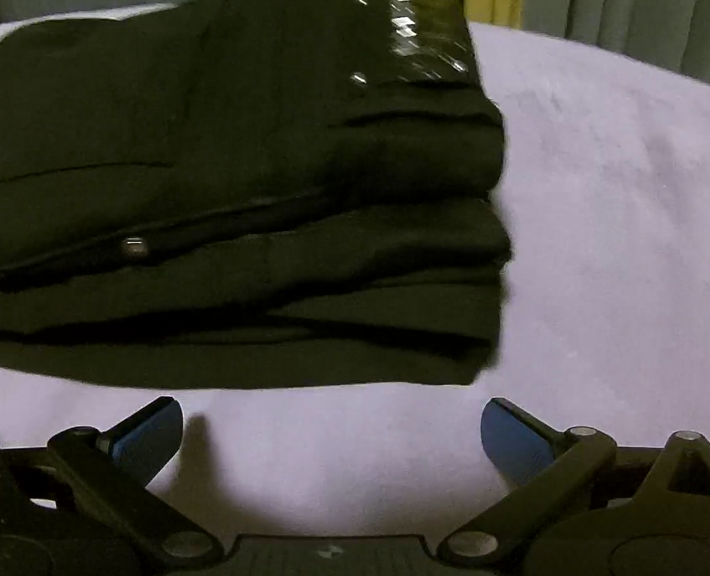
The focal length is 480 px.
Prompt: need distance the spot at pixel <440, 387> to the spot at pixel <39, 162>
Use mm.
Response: I'd say 180 mm.

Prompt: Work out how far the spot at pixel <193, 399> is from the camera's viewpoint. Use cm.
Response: Roughly 15.3 cm.

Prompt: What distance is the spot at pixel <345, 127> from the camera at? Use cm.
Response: 15.9 cm.

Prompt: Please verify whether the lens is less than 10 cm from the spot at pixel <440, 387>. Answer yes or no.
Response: no

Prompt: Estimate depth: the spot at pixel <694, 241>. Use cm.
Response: Its depth is about 19.7 cm.

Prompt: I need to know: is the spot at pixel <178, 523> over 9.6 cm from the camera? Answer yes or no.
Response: no

